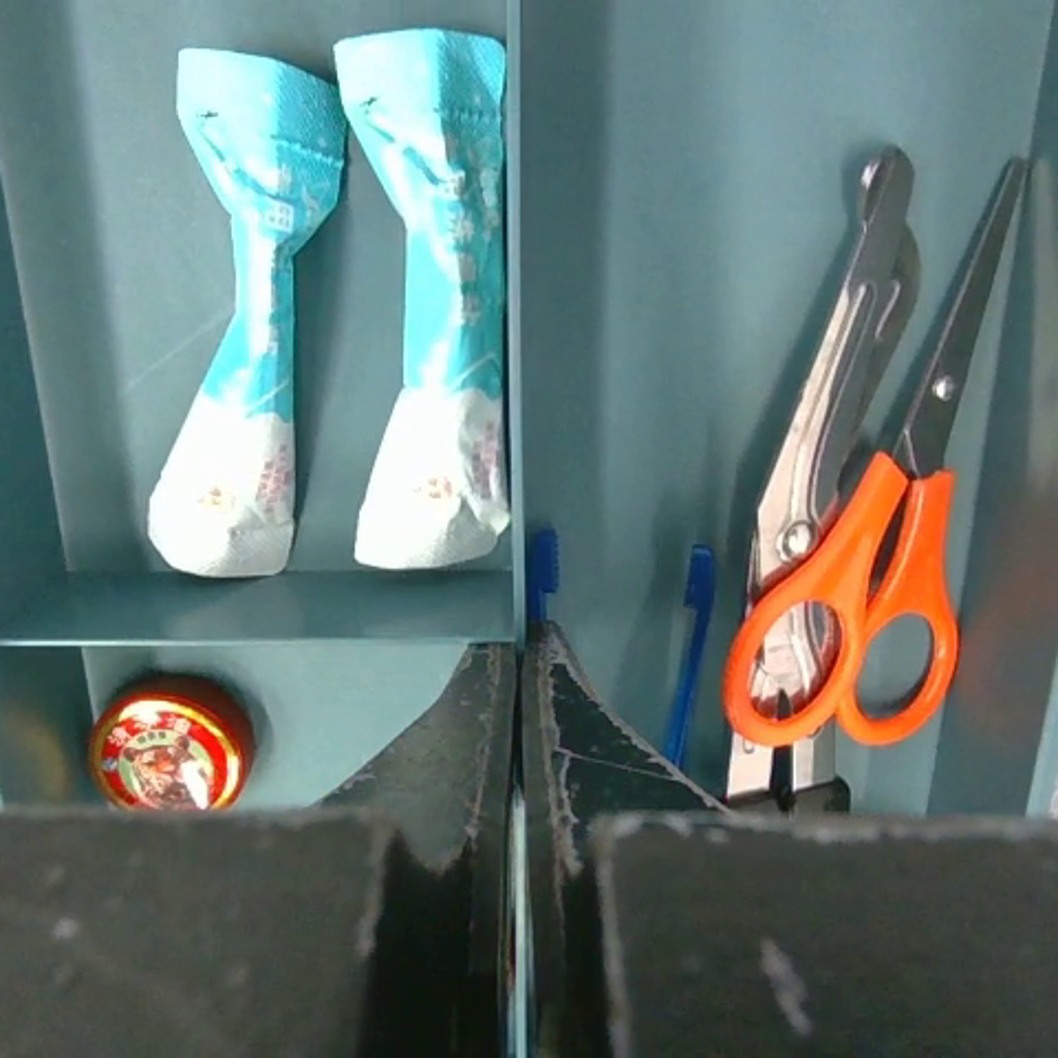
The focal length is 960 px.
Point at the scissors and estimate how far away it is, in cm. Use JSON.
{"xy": [829, 567], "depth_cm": 14.9}
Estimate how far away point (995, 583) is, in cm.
14.9
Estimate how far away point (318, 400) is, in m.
0.141
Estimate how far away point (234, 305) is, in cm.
13.9
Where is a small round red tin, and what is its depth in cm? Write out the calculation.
Pixel: (175, 743)
Edges: (91, 742), (252, 742)
Size in pixels = 252 - 91 = 161 px
Actual size ≈ 2.5 cm
Distance = focal length × actual size / size in pixels = 960 × 2.5 / 161 = 14.9 cm
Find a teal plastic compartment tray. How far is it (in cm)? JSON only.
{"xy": [708, 111], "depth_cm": 13.6}
